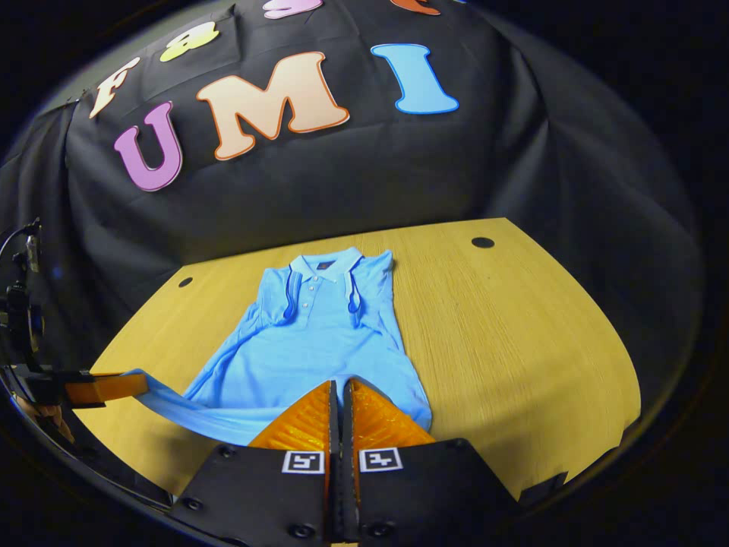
Between pixel column 270, row 228 and the shirt at column 315, row 342, the one that lies farther from the camera is pixel column 270, row 228.
The distance from the camera to the desk at column 512, row 334 is 0.28 m.
Pixel column 285, row 229 lies at roughly 0.62 m from the camera.
